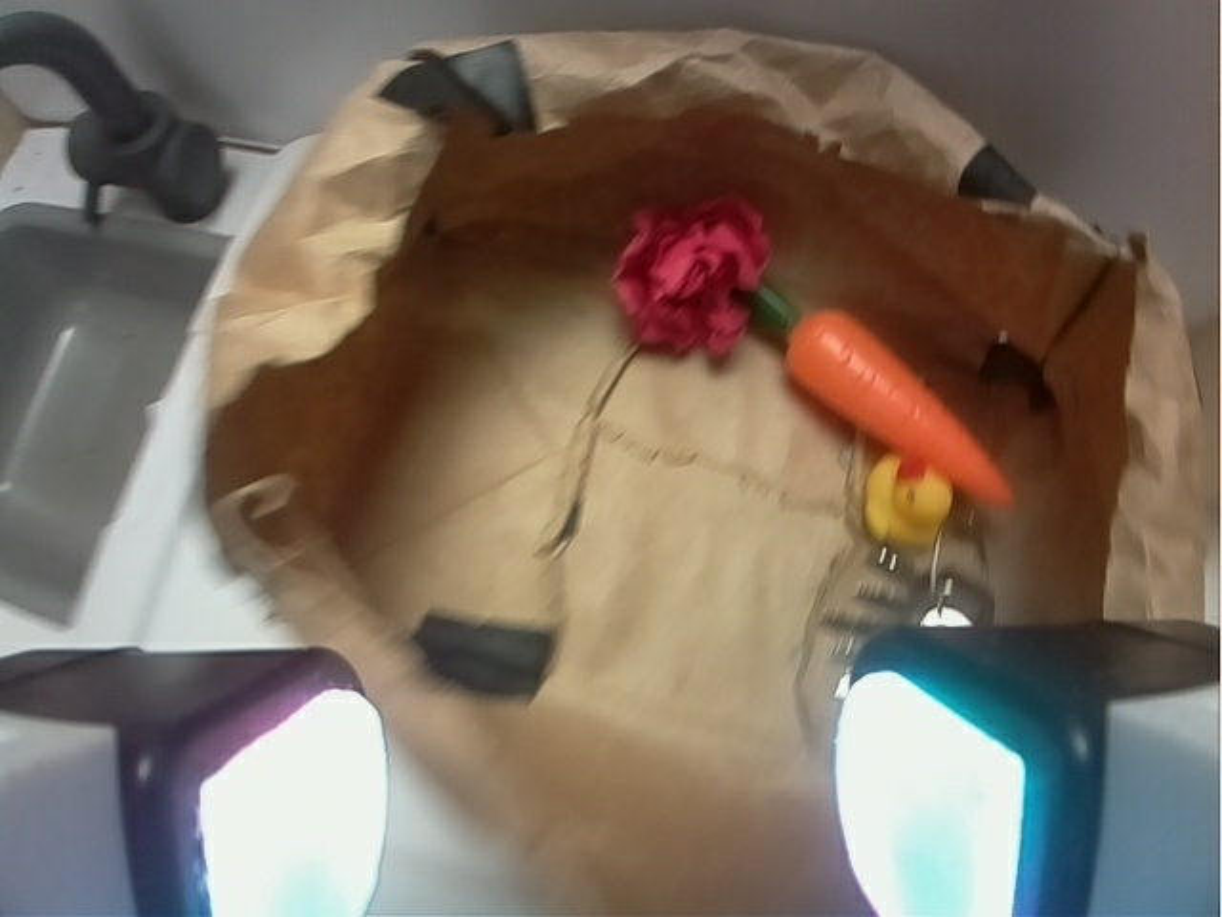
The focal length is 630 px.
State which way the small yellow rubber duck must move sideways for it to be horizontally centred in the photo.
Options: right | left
left
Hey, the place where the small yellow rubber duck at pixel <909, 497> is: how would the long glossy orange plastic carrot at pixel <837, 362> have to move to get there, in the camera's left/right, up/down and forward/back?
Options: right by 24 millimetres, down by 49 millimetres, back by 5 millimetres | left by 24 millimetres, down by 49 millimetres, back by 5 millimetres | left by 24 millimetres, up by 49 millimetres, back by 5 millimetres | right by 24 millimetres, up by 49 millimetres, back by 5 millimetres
right by 24 millimetres, down by 49 millimetres, back by 5 millimetres
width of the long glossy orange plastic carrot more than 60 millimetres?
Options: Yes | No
No
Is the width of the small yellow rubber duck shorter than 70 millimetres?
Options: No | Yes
Yes
